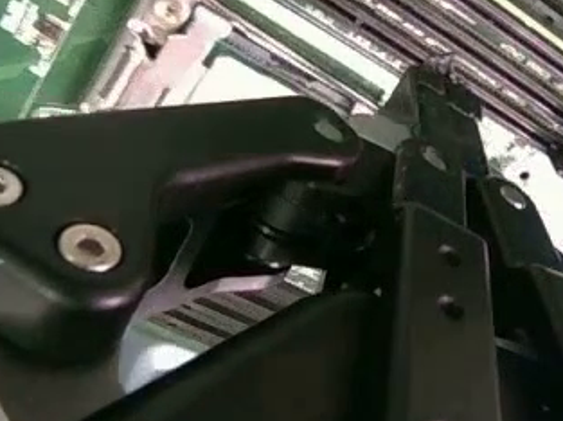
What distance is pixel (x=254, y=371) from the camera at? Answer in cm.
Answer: 7.6 cm
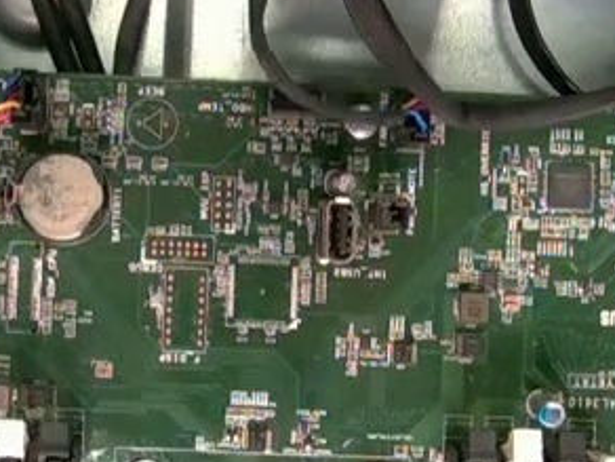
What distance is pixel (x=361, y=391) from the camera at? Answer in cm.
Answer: 20.3 cm
